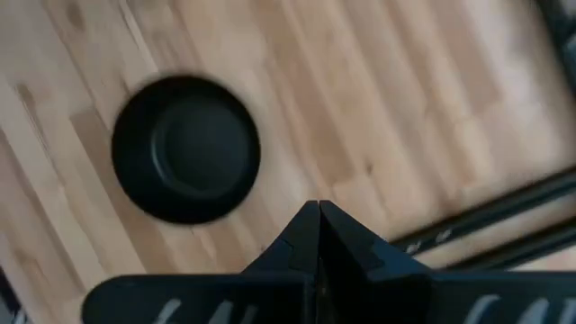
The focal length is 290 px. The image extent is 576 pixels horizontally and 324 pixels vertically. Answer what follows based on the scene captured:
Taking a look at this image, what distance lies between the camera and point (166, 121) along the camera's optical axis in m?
0.35

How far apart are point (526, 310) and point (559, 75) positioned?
406 mm

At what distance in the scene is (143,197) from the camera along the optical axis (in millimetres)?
355

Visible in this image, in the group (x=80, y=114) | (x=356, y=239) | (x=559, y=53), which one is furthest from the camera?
(x=80, y=114)

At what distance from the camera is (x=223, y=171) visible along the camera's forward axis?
351mm

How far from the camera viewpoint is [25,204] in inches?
14.73

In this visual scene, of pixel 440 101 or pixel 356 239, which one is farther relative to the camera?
pixel 440 101

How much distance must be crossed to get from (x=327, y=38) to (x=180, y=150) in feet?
0.72

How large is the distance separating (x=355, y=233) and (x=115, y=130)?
36.7 cm

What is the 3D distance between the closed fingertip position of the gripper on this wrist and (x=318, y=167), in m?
0.24

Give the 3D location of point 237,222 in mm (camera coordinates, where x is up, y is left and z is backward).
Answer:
(-74, 69, -358)

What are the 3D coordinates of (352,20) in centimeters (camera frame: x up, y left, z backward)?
(16.2, -6.7, -33.0)

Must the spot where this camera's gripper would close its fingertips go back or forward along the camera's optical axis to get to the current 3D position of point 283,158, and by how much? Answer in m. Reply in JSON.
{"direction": "forward", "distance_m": 0.239}

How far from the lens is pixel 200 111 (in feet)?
1.15

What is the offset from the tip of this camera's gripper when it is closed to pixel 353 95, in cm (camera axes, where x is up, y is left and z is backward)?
(9.6, -5.8, -22.8)

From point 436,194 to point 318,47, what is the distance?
220 mm

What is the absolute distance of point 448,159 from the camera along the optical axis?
33.5 cm

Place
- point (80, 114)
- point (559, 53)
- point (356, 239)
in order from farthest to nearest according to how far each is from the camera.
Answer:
point (80, 114), point (559, 53), point (356, 239)

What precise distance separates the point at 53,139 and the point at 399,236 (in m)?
0.45

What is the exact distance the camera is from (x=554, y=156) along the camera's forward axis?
0.33 metres

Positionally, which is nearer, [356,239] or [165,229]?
[356,239]

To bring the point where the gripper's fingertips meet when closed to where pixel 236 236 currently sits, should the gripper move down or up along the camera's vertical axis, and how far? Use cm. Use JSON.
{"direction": "down", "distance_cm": 7.2}

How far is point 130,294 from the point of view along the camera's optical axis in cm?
3.5

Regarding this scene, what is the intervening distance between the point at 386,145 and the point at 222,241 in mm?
230

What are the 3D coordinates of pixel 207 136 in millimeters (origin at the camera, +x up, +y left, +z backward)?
(32, 104, -350)

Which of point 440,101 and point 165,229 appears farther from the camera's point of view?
point 165,229

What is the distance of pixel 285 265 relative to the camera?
6.0 cm
